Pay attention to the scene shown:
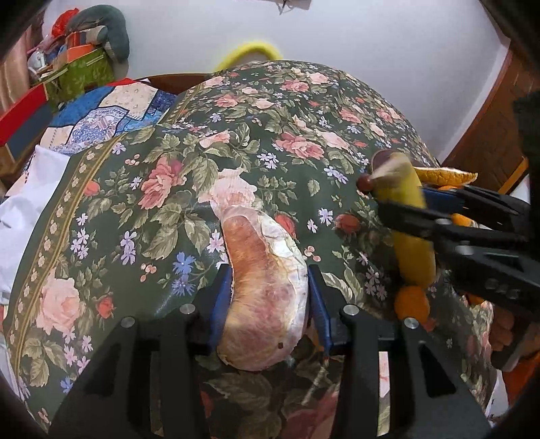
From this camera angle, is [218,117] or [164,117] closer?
[218,117]

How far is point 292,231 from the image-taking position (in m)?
0.148

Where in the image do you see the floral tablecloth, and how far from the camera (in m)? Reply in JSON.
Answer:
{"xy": [168, 169], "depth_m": 0.163}

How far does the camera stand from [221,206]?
141 millimetres

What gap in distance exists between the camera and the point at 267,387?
8.0 cm

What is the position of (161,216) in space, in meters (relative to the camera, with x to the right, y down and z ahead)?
(-0.081, -0.001, 0.139)

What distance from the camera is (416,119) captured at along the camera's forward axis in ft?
4.554

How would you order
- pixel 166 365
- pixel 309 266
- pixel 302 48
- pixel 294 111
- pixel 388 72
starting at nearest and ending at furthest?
pixel 166 365
pixel 309 266
pixel 294 111
pixel 302 48
pixel 388 72

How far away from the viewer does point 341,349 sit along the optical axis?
63 millimetres

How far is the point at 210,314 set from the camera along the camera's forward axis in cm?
7.6

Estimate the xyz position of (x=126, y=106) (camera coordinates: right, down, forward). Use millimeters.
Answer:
(-492, -376, 501)

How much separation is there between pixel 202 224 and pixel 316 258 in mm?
82

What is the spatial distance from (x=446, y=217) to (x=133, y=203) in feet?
0.767

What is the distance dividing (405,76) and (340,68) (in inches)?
22.30

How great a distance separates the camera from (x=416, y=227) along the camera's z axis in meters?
0.097

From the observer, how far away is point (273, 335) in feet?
0.286

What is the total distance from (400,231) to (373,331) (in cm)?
7.0

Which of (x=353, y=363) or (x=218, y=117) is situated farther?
(x=218, y=117)

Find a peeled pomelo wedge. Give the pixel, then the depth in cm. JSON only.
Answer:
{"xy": [266, 304], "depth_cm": 9.7}
